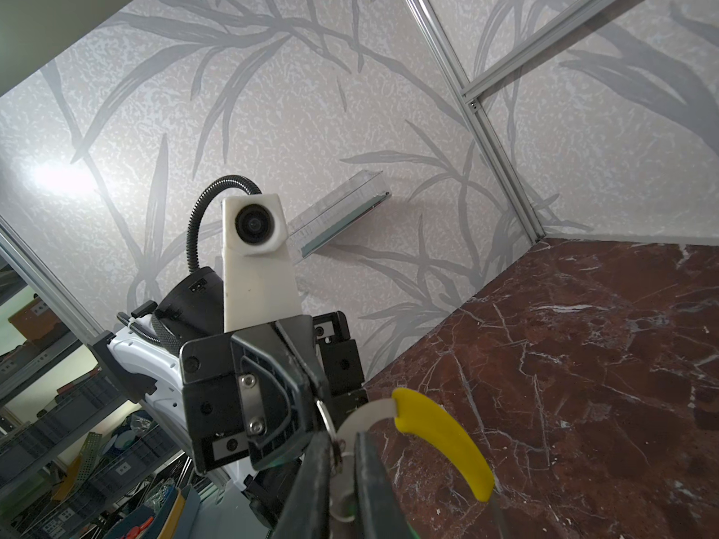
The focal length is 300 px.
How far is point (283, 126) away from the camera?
0.703 m

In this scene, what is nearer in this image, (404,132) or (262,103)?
(262,103)

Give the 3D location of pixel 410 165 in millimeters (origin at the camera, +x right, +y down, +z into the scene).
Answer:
(125, -245, 783)

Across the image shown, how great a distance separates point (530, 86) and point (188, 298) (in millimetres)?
726

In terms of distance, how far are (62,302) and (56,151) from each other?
30.4 centimetres

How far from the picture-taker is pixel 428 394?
59.2 cm

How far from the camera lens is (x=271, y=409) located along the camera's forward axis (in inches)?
5.80

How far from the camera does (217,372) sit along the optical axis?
0.156 meters

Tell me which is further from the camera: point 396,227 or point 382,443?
point 396,227

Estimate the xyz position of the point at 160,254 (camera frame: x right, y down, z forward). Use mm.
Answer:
(-466, -33, 676)

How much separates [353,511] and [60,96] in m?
0.903

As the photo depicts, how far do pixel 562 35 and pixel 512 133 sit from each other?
0.236 m

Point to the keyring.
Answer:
[441, 439]

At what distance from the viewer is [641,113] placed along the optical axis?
51.8 cm

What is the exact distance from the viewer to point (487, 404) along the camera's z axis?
499mm

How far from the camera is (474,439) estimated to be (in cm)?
46.3

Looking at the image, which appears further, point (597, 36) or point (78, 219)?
point (78, 219)

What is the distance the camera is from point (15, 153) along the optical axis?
58.8 centimetres
